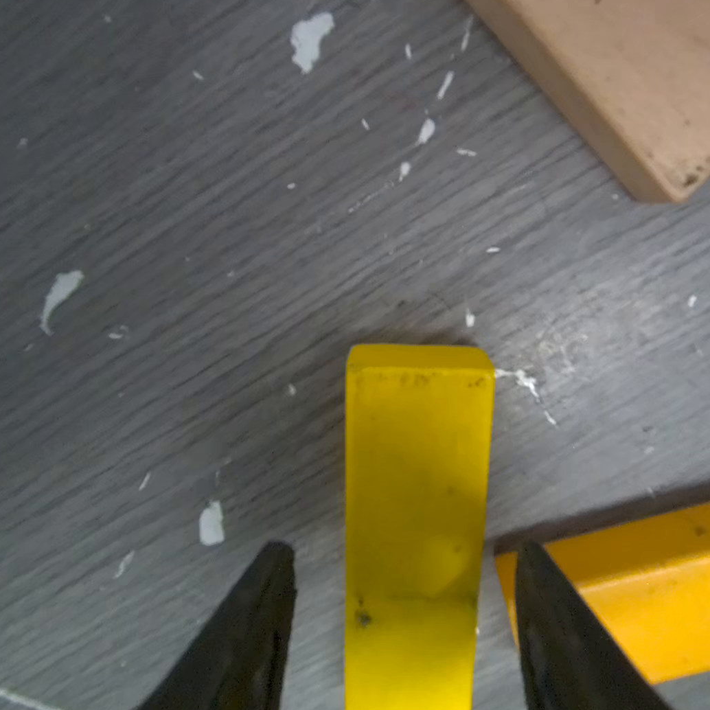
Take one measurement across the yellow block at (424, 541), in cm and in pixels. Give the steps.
Real span ~ 2.9 cm
Edges: (346, 541), (484, 542)
Apparent span = sqrt((484 - 346)**2 + (542 - 541)**2) = 138 px
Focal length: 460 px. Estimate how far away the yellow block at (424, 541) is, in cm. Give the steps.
Distance = focal length * real span / apparent span = 460 * 2.9 / 138 = 9.7 cm
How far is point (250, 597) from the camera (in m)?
0.076
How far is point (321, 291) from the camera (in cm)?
9.9
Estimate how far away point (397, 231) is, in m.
0.097
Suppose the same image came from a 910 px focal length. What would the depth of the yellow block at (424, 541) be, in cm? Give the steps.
Distance = focal length * real span / apparent span = 910 * 2.9 / 138 = 19.1 cm
